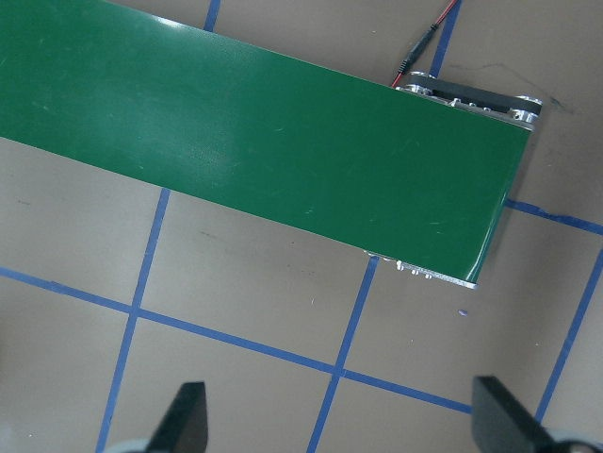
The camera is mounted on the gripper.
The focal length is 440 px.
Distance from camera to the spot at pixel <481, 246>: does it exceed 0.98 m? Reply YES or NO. NO
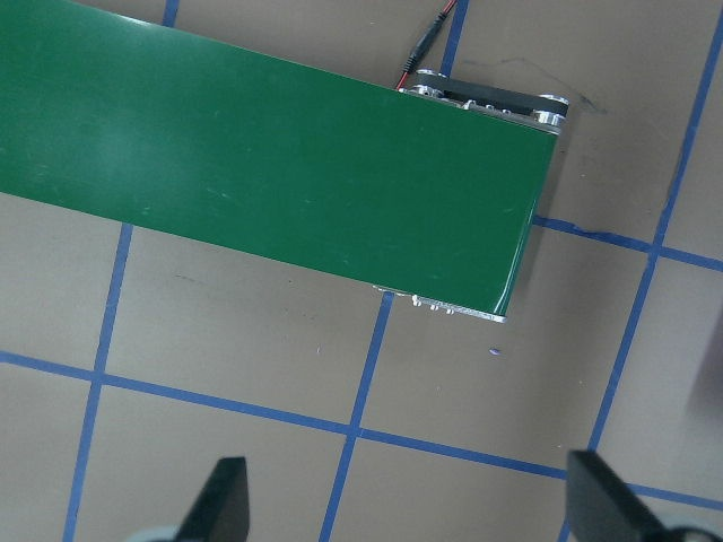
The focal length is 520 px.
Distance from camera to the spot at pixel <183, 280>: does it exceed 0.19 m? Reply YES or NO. YES
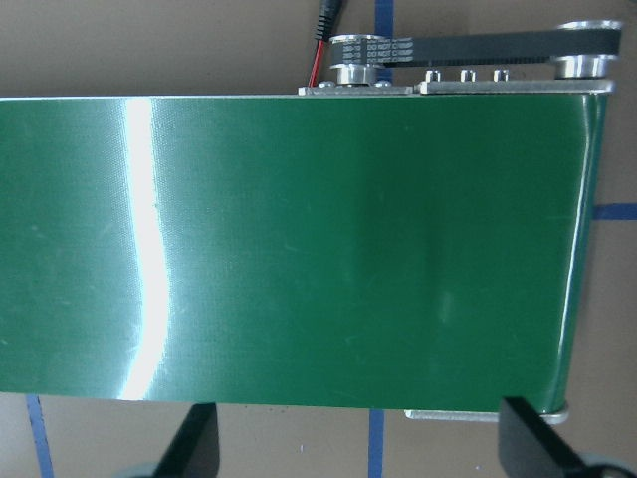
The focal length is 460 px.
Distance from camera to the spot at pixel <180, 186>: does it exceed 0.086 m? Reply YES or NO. YES
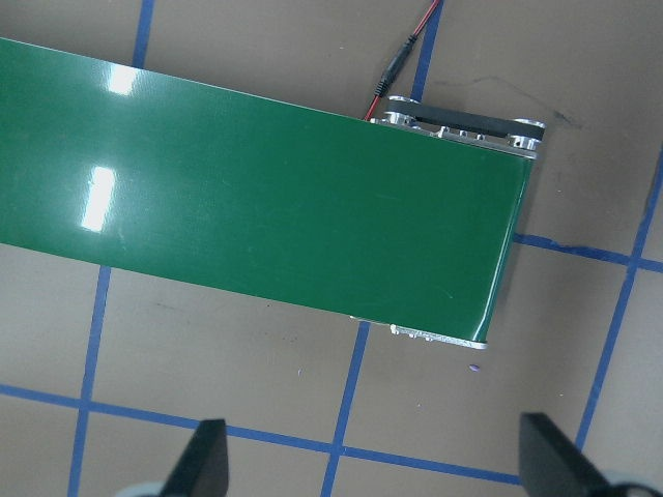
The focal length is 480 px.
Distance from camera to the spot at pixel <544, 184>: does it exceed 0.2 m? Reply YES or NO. YES
